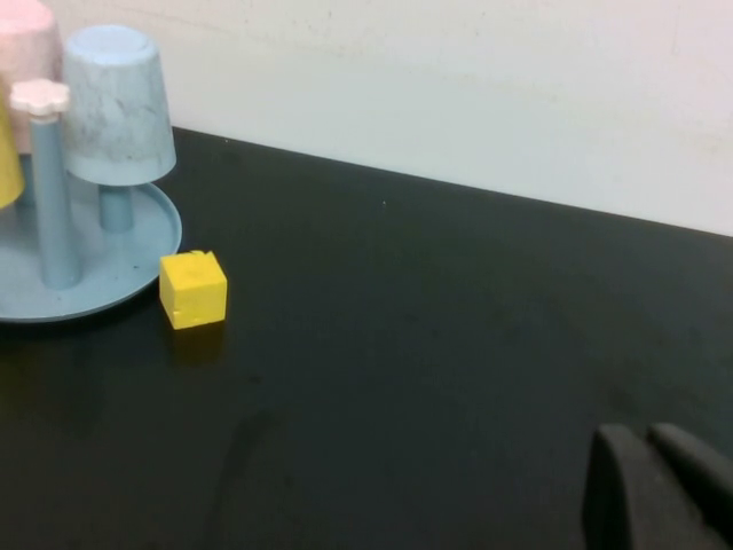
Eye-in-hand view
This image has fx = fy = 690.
Input: Which is farther away in this picture, the stand located at (x=129, y=245) or pixel (x=711, y=321)?
1: the stand located at (x=129, y=245) 2: pixel (x=711, y=321)
Output: 2
Input: How far is the stand located at (x=129, y=245) from pixel (x=290, y=238)?
1: 7 centimetres 2: 21 centimetres 3: 12 centimetres
Output: 3
Input: Work out how far pixel (x=509, y=73) is from the camera's viewpoint.
1: 87 centimetres 2: 59 centimetres 3: 40 centimetres
Output: 2
Input: From where this photo was taken, how far away is pixel (x=251, y=234)?
1: 37 centimetres 2: 54 centimetres 3: 25 centimetres
Output: 2
Input: Find the depth of pixel (x=590, y=18).
1: 56 centimetres 2: 33 centimetres
Output: 1
